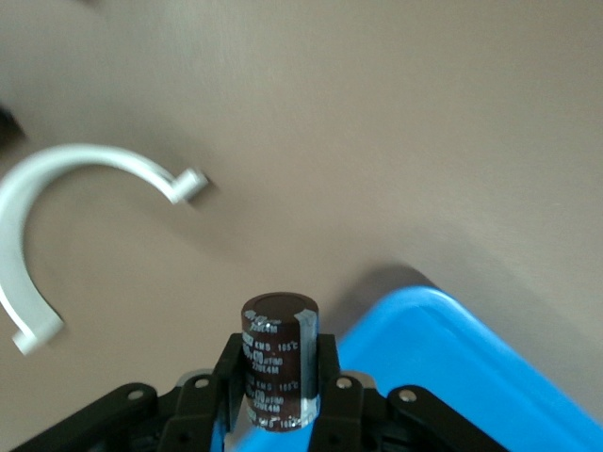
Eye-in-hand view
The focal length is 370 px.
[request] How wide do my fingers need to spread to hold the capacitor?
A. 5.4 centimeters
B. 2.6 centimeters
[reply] B
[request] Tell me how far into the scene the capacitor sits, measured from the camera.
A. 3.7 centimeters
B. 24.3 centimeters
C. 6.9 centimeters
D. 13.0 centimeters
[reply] D
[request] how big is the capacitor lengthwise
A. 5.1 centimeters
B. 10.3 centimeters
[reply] A
